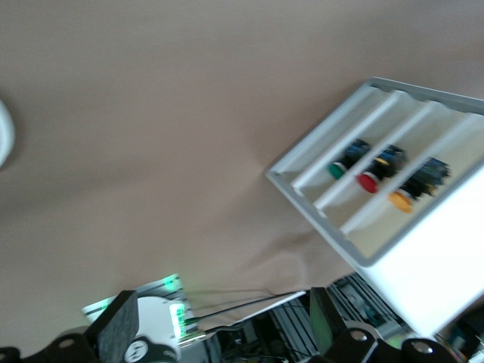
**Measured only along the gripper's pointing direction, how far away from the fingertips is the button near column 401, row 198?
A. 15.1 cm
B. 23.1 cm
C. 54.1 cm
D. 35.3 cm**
B

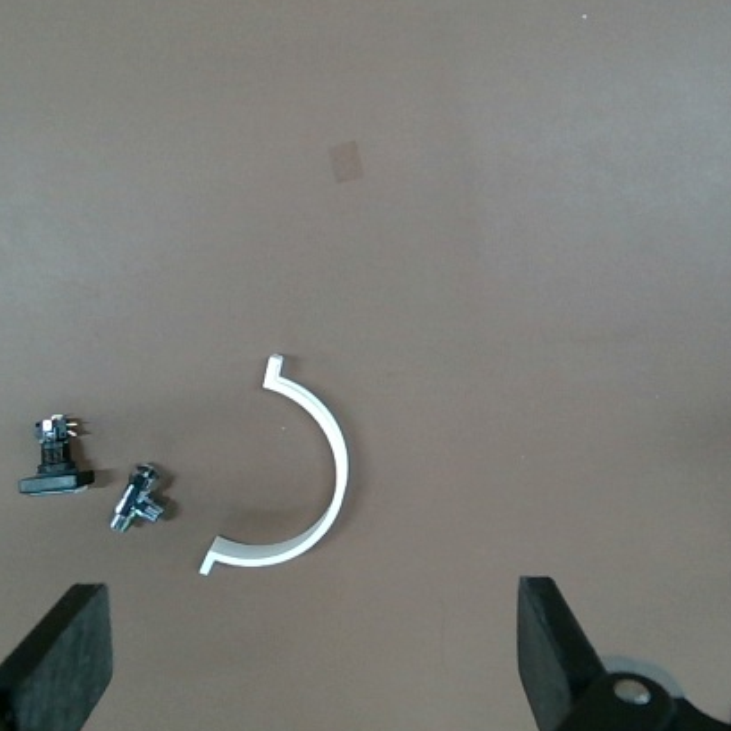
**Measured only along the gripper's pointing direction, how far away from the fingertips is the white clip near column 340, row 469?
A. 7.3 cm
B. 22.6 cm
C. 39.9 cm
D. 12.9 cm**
C

